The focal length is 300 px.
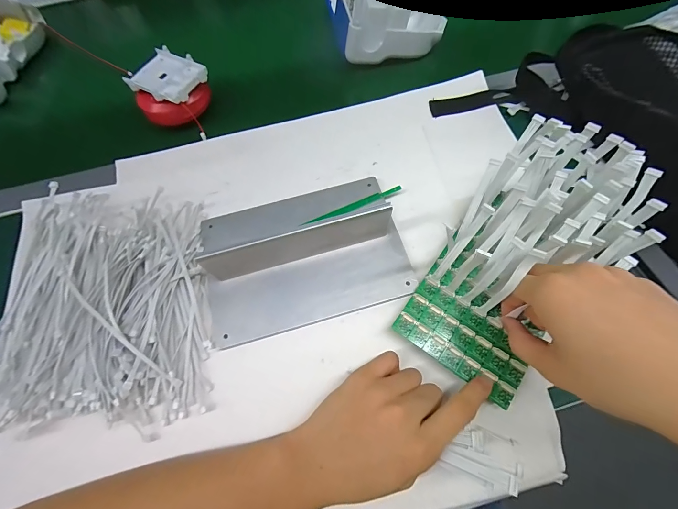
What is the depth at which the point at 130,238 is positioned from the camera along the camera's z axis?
0.999 feet

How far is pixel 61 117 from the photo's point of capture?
0.561m

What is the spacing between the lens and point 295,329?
11.26 inches

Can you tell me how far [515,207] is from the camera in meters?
0.241

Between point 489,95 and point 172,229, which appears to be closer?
point 172,229

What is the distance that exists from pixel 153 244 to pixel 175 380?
5.30 inches

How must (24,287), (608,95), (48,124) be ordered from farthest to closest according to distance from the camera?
(48,124)
(608,95)
(24,287)

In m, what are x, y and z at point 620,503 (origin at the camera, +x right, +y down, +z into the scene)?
(0.583, 0.517, 0.624)

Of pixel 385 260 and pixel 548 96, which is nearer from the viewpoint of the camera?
pixel 385 260

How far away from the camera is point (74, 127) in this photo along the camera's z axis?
0.605 meters

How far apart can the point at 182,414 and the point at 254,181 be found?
0.249 m

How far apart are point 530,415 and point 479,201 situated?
0.188 metres

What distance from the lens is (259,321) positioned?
0.951 ft

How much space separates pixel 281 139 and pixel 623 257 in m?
0.339

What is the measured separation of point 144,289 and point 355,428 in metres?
0.226

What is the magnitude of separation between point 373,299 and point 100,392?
250 mm

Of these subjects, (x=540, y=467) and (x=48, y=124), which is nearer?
(x=540, y=467)

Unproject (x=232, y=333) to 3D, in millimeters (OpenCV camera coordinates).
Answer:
(-100, 75, 285)

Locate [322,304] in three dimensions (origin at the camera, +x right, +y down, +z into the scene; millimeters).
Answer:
(-16, 48, 287)

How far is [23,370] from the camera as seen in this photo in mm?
260

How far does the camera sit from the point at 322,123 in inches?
14.30

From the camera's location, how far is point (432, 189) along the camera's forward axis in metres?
0.350

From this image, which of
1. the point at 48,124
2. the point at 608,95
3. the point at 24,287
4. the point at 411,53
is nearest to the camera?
the point at 24,287
